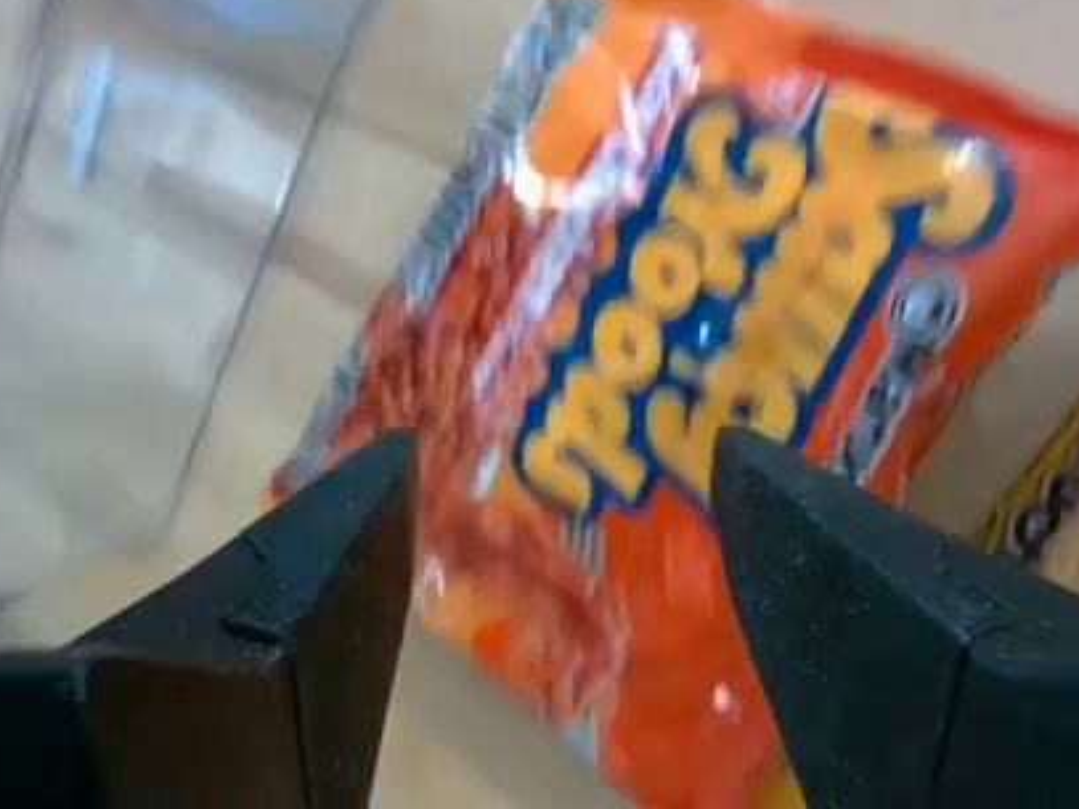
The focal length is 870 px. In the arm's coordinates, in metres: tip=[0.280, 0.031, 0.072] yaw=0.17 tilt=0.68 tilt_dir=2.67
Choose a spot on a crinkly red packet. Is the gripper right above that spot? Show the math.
Crinkly red packet: at (658, 576)
Where the gripper would land: (697, 446)
Error right in the picture ≈ -0.006 m
Error up in the picture ≈ -0.022 m
Picture right, in the arm's axes = (cos(yaw), sin(yaw)) = (cos(0.17), sin(0.17)) = (0.986, 0.169)
Picture up, in the arm's axes = (-sin(yaw), cos(yaw)) = (-0.169, 0.986)
Move = error right × picture right + error up × picture up = -0.006 × (0.986, 0.169) + (-0.022) × (-0.169, 0.986) = (-0.002, -0.023) m
New position = tip + move = (0.280, 0.031) + (-0.002, -0.023) = (0.278, 0.008) m
Distance to move = √((-0.002)² + (-0.023)²) = 0.023 m
Lined up (within 0.02 m)? 0.023 ≥ 0.02, so no
